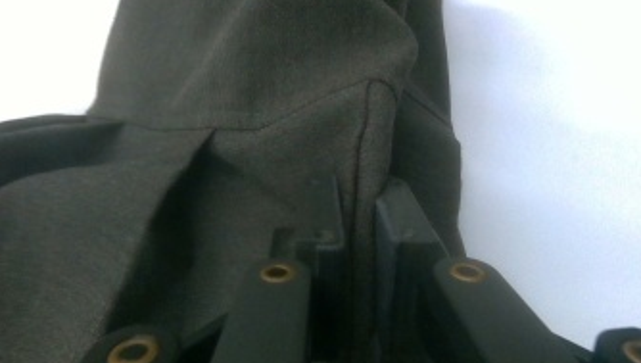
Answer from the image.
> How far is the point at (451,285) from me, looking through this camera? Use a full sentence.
Seen from the camera, the point at (451,285) lies at a depth of 6.6 cm.
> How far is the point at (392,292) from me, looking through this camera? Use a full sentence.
Seen from the camera, the point at (392,292) lies at a depth of 8.0 cm.
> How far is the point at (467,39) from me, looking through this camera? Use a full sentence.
Seen from the camera, the point at (467,39) lies at a depth of 24.0 cm.
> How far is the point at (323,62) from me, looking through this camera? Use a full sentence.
Seen from the camera, the point at (323,62) lies at a depth of 14.9 cm.
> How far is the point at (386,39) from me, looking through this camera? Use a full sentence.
Seen from the camera, the point at (386,39) lies at a depth of 14.1 cm.
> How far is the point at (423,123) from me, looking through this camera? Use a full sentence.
Seen from the camera, the point at (423,123) lies at a depth of 18.2 cm.
